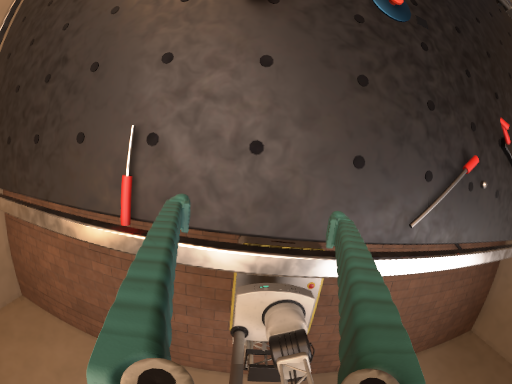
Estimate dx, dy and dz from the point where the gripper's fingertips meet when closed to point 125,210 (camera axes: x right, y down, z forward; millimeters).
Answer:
(-340, 10, 195)

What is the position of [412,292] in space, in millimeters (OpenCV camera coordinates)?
(1427, 917, 1500)

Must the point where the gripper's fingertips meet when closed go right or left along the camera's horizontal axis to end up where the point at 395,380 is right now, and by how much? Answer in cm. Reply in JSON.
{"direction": "right", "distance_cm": 3.3}

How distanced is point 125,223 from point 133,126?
251mm

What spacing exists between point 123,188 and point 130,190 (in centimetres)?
2.0

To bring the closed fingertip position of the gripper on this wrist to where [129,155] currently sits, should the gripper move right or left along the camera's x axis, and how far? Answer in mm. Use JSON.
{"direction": "left", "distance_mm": 325}

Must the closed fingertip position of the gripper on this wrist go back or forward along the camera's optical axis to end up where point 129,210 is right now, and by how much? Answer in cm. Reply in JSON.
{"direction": "forward", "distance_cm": 20.5}

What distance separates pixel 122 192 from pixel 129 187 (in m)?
0.023

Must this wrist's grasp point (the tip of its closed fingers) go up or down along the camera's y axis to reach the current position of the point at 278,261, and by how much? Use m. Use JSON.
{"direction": "down", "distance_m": 0.121}

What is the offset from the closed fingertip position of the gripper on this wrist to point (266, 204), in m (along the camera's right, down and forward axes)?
(0.021, -0.008, 0.225)

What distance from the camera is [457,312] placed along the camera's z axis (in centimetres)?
157.8

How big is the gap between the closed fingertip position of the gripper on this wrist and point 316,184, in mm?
269

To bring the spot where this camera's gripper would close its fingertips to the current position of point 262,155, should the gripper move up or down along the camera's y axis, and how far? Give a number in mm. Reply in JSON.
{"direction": "up", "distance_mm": 124}

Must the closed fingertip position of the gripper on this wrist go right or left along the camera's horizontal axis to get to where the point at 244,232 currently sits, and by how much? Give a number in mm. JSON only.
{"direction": "left", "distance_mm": 33}

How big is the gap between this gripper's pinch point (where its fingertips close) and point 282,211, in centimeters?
23.5

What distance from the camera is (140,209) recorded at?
0.522m

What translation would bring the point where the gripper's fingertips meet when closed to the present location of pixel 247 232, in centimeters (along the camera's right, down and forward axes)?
(-2.5, 6.1, 23.2)

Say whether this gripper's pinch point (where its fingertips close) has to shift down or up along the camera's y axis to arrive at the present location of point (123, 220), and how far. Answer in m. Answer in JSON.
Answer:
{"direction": "down", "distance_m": 0.036}

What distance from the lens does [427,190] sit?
0.529 metres

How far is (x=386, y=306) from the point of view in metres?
0.078
